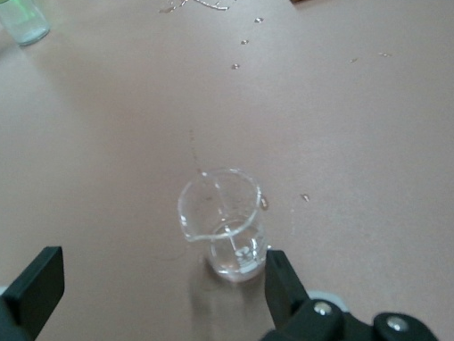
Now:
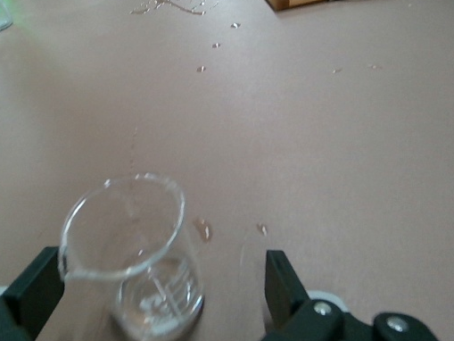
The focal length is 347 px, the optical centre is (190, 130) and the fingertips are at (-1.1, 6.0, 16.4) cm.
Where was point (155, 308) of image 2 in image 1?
[244, 255]
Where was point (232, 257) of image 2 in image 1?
[286, 219]
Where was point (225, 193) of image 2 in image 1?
[272, 172]
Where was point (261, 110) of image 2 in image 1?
[292, 101]
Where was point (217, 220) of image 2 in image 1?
[270, 193]
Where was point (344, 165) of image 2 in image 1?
[364, 144]
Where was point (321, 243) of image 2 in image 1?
[349, 204]
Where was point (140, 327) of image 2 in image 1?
[231, 269]
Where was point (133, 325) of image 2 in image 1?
[225, 268]
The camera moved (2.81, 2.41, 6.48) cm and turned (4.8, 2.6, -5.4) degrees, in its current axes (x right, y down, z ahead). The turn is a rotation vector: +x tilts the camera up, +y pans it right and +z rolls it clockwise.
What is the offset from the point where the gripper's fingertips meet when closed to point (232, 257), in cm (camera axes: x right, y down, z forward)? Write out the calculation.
Same point in image 1: (286, 219)
Lens distortion: small
Corrected for the turn = (286, 219) rotated by (-4.8, -2.6, 5.4) degrees = (261, 258)
Disparity in x = 261 − 232 = 29 px
Pixels from centre = 261 − 190 = 71 px
Depth = (focal length × move right − pixels from centre × move ahead) ÷ disparity = (347 × 2.81 − 71 × 6.48) ÷ 29 = (975.07 − 460.08) ÷ 29 = 514.99 ÷ 29 = 17.8 cm
Right of the camera = (x − centre x) × depth ÷ focal length = (232 − 190) × 17.8 ÷ 347 = 2.2 cm
Down from the camera = (y − centre y) × depth ÷ focal length = (257 − 130) × 17.8 ÷ 347 = 6.5 cm
Offset = (right, down, depth) − fingertips = (2.2, 6.5, 17.8) − (-1.1, 6.0, 16.4) = (3.3, 0.5, 1.4) cm
Between the fingers? maybe
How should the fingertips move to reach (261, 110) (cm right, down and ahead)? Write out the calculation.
Same point in image 1: (292, 101)
Lens distortion: small
Corrected for the turn = (292, 101) rotated by (-4.8, -2.6, 5.4) degrees = (276, 139)
Disparity in y = 139 − 110 = 29 px
Pixels from centre = 139 − 130 = 9 px
Depth = (focal length × move down − pixels from centre × move ahead) ÷ disparity = (347 × 2.41 − 9 × 6.48) ÷ 29 = (836.27 − 58.32) ÷ 29 = 777.95 ÷ 29 = 26.8 cm
Right of the camera = (x − centre x) × depth ÷ focal length = (261 − 190) × 26.8 ÷ 347 = 5.5 cm
Down from the camera = (y − centre y) × depth ÷ focal length = (110 − 130) × 26.8 ÷ 347 = -1.5 cm
Offset = (right, down, depth) − fingertips = (5.5, -1.5, 26.8) − (-1.1, 6.0, 16.4) = (6.6, -7.5, 10.4) cm
Between the fingers? no
